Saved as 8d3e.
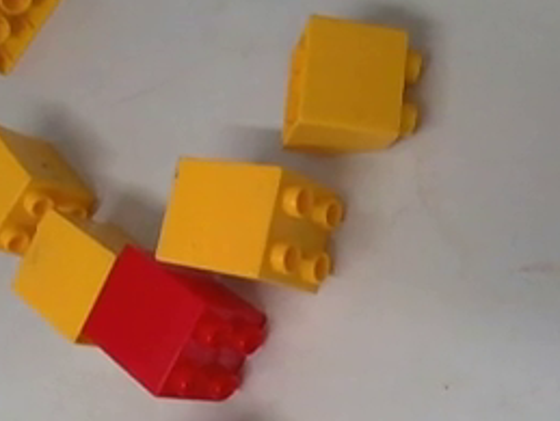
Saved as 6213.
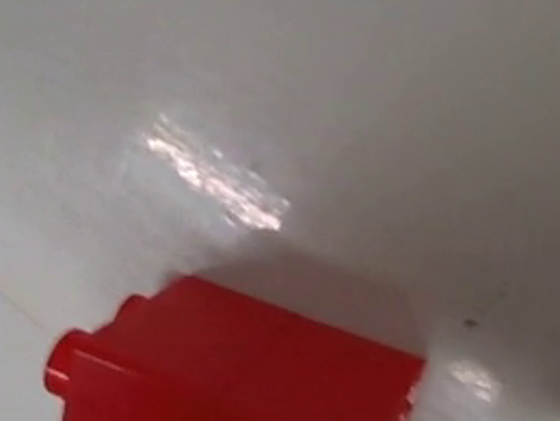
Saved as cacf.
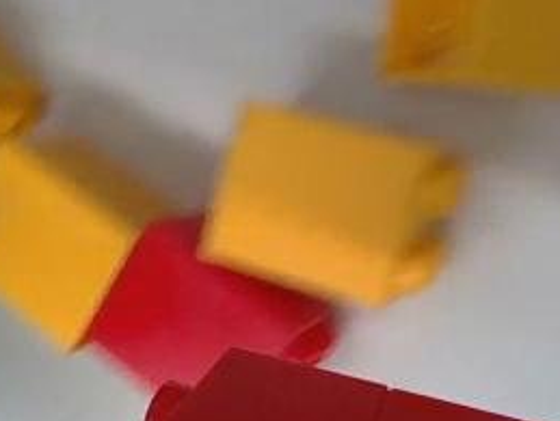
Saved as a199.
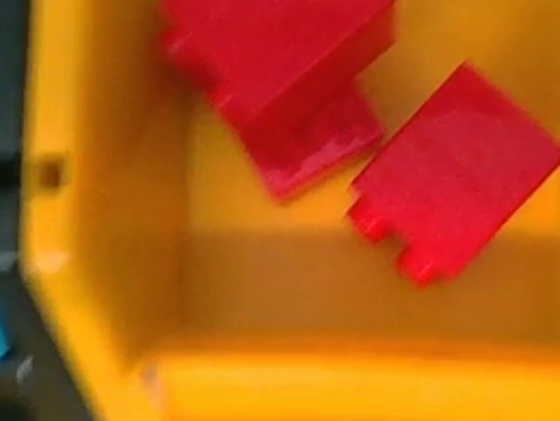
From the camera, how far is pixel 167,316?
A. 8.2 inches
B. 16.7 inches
A
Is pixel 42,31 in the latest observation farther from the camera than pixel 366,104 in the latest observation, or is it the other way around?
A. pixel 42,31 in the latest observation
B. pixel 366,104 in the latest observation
B
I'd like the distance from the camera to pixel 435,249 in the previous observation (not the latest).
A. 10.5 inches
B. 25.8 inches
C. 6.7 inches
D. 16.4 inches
C
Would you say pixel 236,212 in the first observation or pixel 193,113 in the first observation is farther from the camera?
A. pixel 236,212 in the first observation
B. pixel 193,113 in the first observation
B
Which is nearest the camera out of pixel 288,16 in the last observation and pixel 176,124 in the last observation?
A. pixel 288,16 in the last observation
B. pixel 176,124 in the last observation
A
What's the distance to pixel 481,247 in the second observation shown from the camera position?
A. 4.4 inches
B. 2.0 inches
A
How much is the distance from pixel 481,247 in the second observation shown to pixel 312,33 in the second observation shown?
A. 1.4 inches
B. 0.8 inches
A
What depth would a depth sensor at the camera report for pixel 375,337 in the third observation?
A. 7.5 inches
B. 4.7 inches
A
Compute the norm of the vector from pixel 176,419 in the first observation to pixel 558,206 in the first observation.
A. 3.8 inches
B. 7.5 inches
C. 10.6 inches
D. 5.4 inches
D
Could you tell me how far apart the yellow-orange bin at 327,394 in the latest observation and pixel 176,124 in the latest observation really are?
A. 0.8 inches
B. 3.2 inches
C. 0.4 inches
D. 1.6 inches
B
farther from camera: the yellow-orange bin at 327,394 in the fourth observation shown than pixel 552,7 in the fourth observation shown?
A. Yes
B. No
B
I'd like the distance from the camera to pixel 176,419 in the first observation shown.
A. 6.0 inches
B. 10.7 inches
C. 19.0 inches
B
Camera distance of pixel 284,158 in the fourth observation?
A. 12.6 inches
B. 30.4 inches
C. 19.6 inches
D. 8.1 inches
D
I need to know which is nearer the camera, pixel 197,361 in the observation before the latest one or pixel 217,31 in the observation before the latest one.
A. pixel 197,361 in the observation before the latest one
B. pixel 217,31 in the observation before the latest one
A
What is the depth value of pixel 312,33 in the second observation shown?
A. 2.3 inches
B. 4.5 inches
B
